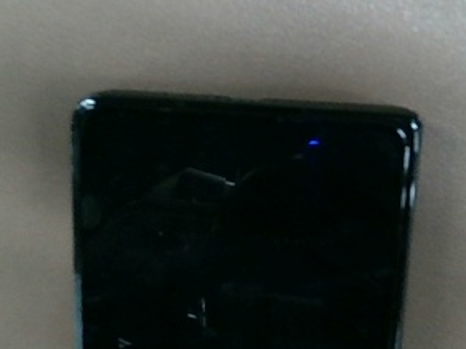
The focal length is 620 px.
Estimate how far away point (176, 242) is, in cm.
12.9
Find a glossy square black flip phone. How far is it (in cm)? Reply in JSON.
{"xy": [242, 224], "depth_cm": 12.7}
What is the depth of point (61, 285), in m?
0.145
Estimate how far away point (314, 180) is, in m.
0.124
